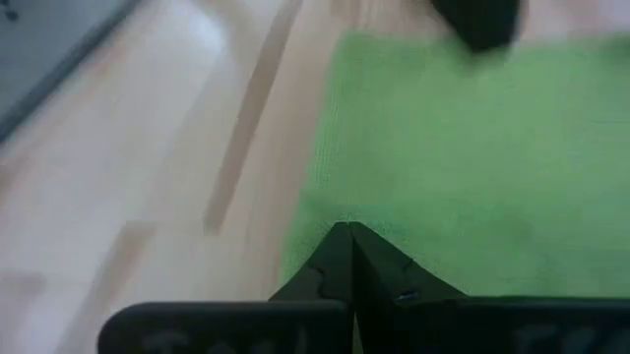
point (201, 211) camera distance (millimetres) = 142
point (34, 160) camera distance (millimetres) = 171
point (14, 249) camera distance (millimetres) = 138
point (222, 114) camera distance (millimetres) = 181
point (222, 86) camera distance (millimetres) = 198
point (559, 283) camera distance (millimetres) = 110
